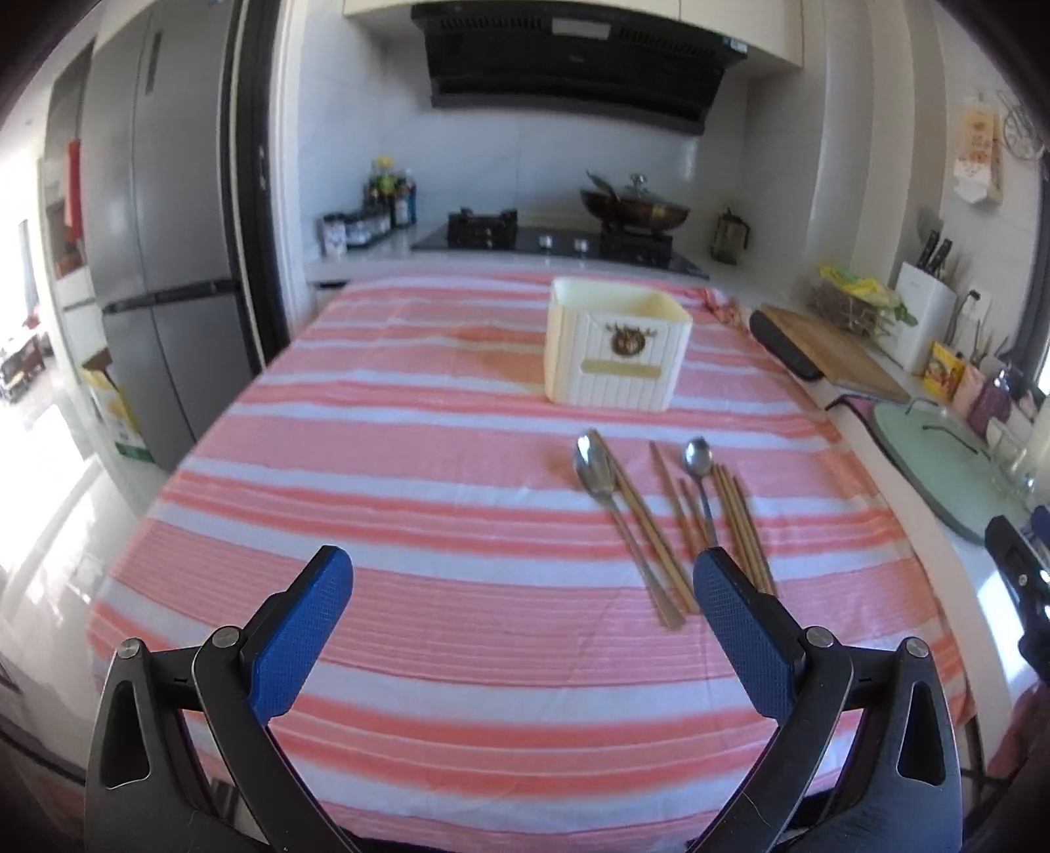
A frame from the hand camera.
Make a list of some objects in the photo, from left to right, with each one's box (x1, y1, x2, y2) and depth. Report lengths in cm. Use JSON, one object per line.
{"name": "black gas stove", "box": [411, 209, 709, 280], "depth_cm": 98.2}
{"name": "white plastic box", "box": [544, 277, 692, 411], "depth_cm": 42.7}
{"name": "metal spoon", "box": [574, 434, 685, 629], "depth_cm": 36.8}
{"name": "wok with lid", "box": [581, 171, 690, 232], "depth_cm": 86.3}
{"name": "wooden chopstick", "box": [588, 429, 700, 614], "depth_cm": 36.2}
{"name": "metal spoon", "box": [682, 436, 717, 546], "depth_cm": 39.9}
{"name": "glass kettle", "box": [710, 207, 751, 265], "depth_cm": 110.6}
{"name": "wooden chopstick", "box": [713, 465, 766, 592], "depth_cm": 35.6}
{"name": "wooden cutting board", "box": [760, 305, 910, 402], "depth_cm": 52.6}
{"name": "wire basket", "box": [811, 277, 889, 339], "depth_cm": 70.3}

